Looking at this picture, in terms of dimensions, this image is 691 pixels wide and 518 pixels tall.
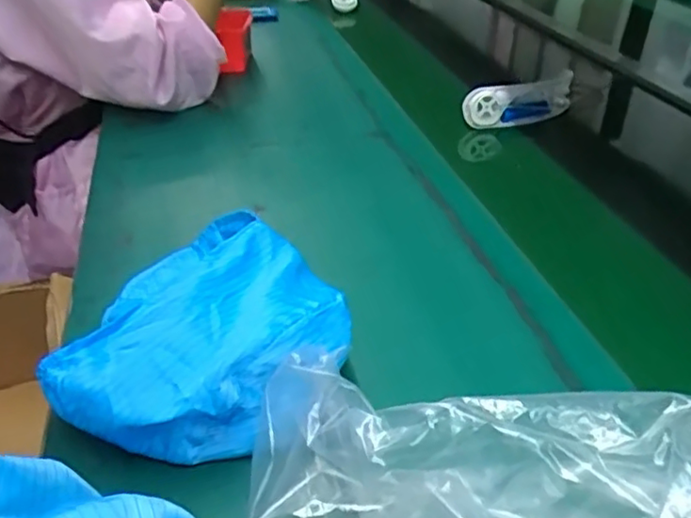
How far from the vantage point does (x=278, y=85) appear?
0.900 m

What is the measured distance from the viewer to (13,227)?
1.024m

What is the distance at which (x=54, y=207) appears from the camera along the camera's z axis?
0.907 metres

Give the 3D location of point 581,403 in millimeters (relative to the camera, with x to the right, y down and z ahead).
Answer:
(107, 66, 284)

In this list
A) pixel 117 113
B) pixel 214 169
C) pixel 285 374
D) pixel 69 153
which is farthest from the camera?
pixel 69 153

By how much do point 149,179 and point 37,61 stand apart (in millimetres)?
260

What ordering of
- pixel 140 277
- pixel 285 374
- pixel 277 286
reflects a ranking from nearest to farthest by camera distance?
pixel 285 374, pixel 277 286, pixel 140 277

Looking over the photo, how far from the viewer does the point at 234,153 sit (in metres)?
0.724

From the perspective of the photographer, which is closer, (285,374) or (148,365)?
(285,374)

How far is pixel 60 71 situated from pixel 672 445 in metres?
0.793

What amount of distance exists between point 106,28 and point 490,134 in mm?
507

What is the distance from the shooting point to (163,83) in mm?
845

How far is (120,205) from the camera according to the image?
0.644 meters

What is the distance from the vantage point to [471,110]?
0.803m

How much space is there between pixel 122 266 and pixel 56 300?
0.636ft

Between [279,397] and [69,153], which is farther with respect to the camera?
[69,153]

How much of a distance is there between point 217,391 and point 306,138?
458 millimetres

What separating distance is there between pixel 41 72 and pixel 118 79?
10.6 centimetres

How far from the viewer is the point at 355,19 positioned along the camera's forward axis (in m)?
1.418

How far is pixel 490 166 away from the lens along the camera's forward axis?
89.2 cm

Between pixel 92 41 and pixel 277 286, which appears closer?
pixel 277 286

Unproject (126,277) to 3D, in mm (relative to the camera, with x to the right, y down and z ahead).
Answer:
(-182, 15, 521)

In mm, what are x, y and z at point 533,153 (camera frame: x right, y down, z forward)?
(274, -154, 913)
